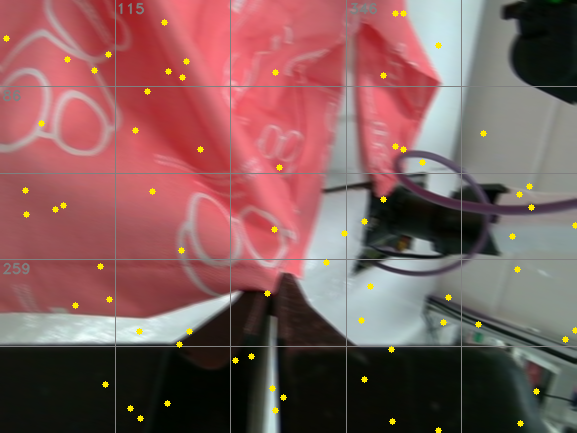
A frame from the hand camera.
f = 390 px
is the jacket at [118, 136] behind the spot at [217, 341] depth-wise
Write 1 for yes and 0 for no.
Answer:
1
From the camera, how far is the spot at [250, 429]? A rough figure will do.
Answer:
Around 66 mm.
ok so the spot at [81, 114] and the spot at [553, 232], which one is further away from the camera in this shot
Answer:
The spot at [553, 232].
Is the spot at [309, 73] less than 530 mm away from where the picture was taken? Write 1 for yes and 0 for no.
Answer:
1
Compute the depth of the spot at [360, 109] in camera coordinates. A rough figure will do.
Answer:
Around 427 mm.
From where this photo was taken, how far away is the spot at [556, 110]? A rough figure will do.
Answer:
Around 668 mm.
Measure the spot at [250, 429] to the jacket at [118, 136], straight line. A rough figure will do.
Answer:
Around 99 mm.
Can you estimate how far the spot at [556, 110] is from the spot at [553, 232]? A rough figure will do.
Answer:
Around 373 mm.
